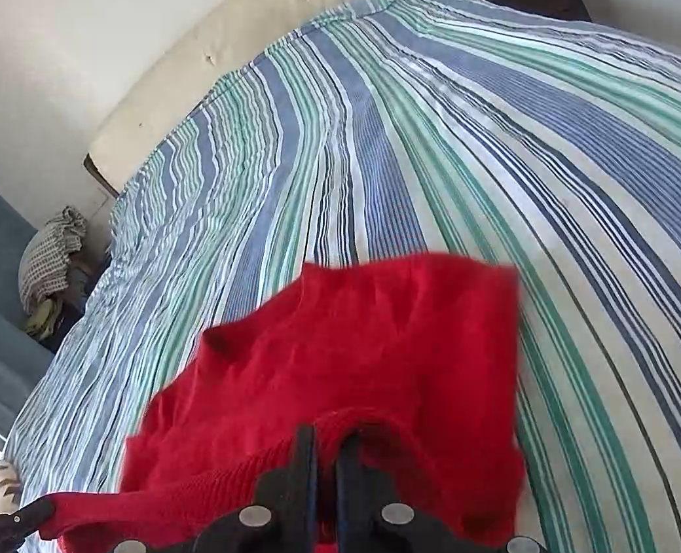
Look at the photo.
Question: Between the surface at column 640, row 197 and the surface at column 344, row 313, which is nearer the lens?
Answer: The surface at column 640, row 197 sits closer.

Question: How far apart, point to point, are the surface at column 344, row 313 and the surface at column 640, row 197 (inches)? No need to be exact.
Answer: Around 9 inches, point to point.

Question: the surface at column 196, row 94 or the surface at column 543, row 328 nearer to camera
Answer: The surface at column 543, row 328 is closer to the camera.

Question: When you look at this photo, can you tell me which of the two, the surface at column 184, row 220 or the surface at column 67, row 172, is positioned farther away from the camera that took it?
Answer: My answer is the surface at column 67, row 172.

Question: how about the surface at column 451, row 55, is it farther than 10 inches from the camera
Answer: yep

